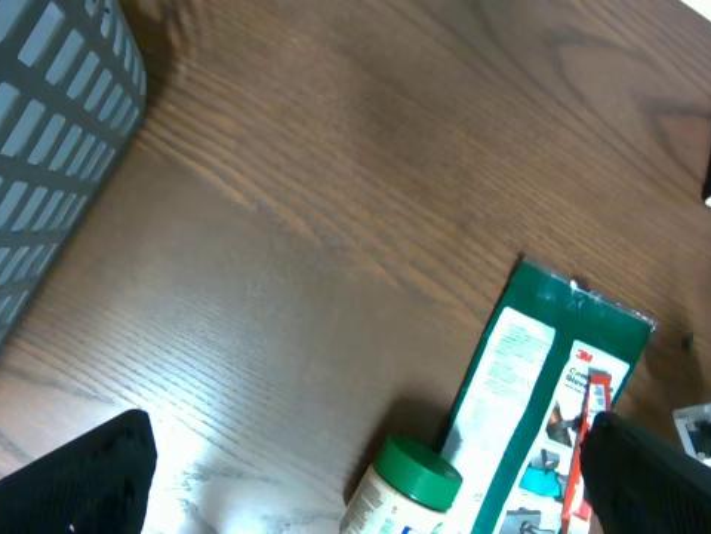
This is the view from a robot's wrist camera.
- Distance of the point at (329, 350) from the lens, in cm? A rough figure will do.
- 39 cm
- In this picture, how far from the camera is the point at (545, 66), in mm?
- 413 mm
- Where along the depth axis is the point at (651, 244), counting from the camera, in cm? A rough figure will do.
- 43 cm
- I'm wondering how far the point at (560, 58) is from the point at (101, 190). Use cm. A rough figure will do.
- 39 cm
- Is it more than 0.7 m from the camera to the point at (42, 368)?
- nope
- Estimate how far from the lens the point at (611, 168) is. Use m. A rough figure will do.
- 0.42 m
